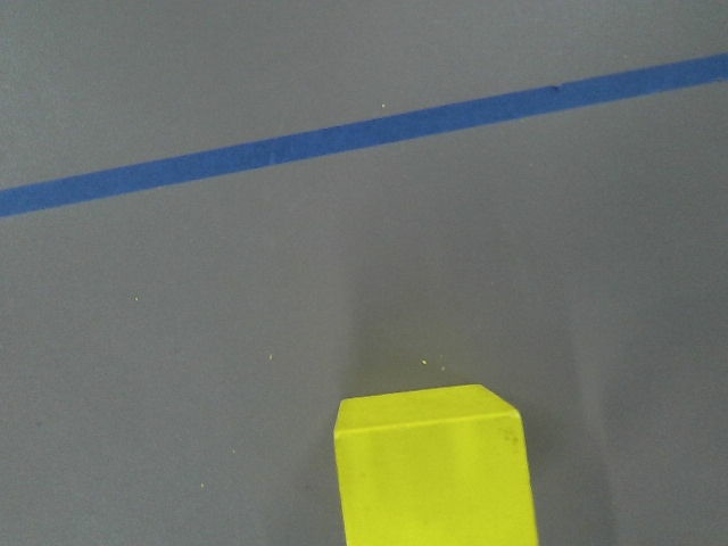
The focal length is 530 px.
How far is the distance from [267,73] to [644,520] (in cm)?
21.3

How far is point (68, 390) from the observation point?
192mm

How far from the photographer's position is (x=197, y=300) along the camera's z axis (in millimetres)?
193

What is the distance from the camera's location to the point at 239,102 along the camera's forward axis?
19.6 cm

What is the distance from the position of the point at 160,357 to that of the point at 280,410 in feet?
0.156

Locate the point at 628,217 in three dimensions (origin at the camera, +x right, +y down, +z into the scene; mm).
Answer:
(97, -21, 194)

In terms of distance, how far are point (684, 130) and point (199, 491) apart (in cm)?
22.2

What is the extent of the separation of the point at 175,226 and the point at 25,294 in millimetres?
61

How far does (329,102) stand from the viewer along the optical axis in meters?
0.196

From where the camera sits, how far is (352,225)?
0.194 m

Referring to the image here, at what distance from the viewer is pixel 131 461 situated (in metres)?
0.191

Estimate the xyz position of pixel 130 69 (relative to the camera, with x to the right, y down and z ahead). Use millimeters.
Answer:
(-87, -77, 197)

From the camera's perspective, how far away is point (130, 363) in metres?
0.193

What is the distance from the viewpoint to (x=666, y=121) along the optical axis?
0.640 feet

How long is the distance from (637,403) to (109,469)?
19.3 cm

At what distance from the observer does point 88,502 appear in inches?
7.51

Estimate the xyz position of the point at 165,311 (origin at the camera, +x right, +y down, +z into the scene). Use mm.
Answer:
(-73, 13, 193)

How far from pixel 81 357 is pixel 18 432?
36 millimetres
